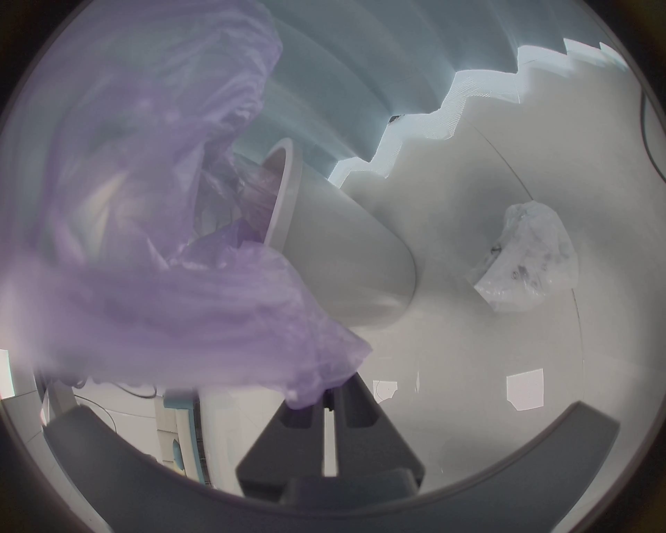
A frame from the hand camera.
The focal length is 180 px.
lens-to-point at [409, 201] distance (m) = 0.30
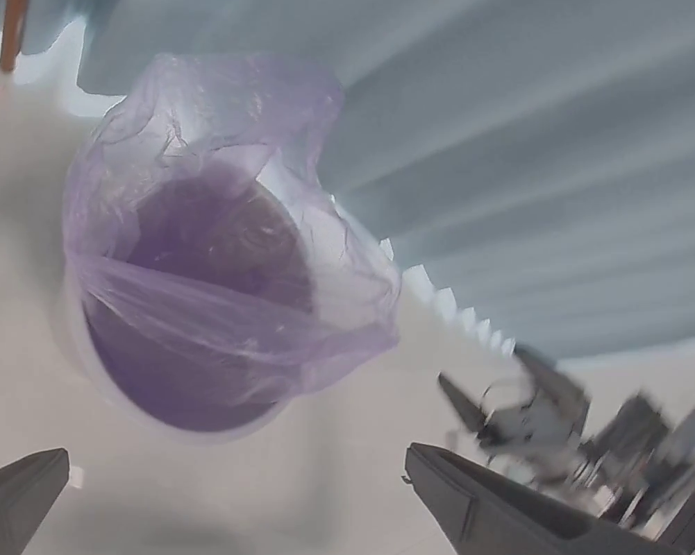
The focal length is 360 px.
lens-to-point at [394, 390] distance (m) = 0.88
